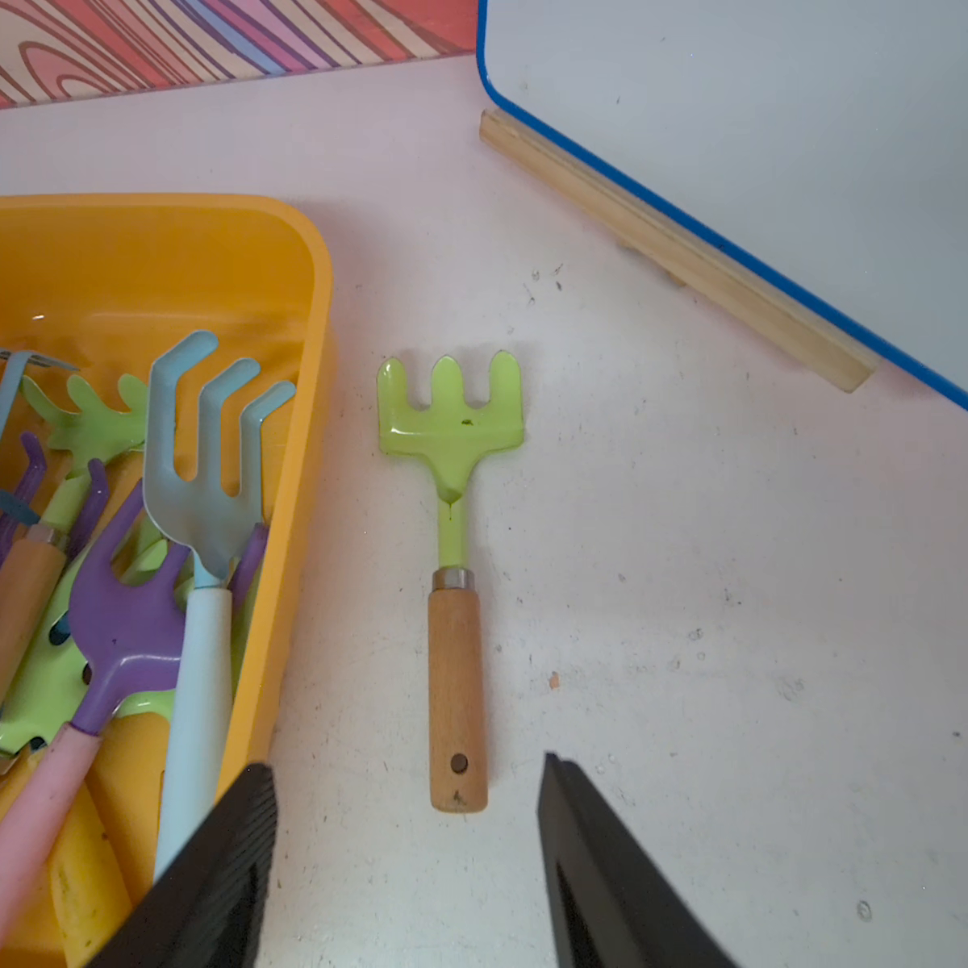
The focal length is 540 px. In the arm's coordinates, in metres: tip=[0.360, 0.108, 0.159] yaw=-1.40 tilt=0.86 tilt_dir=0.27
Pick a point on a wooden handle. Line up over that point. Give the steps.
Wooden handle: at (459, 748)
Spot straight below the gripper: (454, 756)
Error right in the image ≈ 0.002 m
Error up in the image ≈ 0.003 m
Image right, in the arm's axes = (cos(yaw), sin(yaw)) = (cos(-1.40), sin(-1.40)) = (0.170, -0.985)
Image up, in the arm's axes = (-sin(yaw), cos(yaw)) = (0.985, 0.170)
Move = error right × image right + error up × image up = 0.002 × (0.170, -0.985) + 0.003 × (0.985, 0.170) = (0.003, -0.001) m
Goal = tip + move = (0.360, 0.108) + (0.003, -0.001) = (0.363, 0.107) m
Length of the move = √(0.003² + (-0.001)²) = 0.003 m
Lined up already (within 0.02 m)? 0.003 < 0.02, so yes
